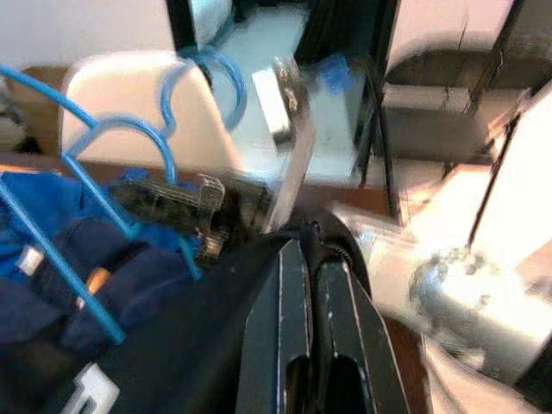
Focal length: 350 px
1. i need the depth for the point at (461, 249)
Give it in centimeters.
~20.7 centimeters
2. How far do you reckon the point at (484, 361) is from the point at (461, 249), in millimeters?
~62 millimeters
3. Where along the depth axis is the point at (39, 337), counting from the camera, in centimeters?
~25.6 centimeters
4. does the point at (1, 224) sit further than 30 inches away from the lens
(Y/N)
N
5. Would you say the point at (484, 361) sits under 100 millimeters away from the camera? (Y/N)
N
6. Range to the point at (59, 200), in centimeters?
~35.9 centimeters
